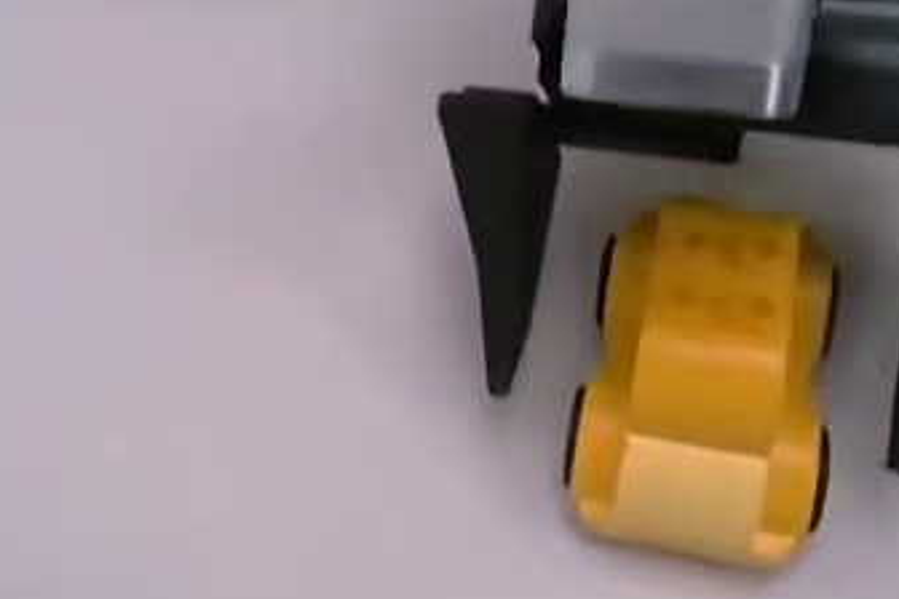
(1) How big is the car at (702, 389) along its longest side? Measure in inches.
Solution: 3.4 in
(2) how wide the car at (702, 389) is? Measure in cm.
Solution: 5.1 cm
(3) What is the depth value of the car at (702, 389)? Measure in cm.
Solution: 23.9 cm
